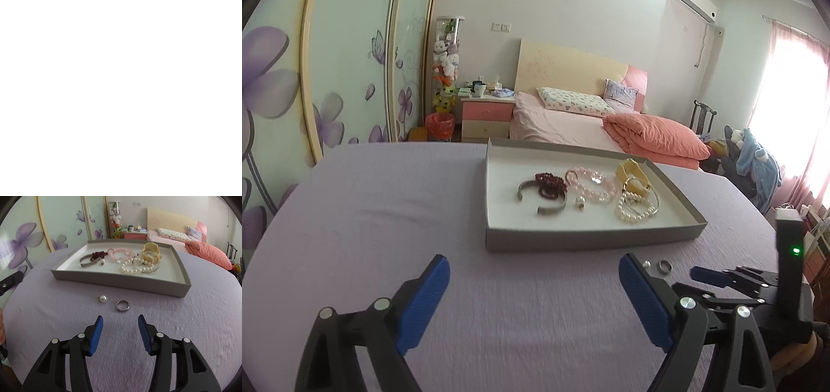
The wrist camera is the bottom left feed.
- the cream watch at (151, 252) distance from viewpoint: 220 millimeters
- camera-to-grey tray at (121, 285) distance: 171 millimeters
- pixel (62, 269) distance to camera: 238 millimeters
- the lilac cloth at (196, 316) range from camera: 124 millimeters
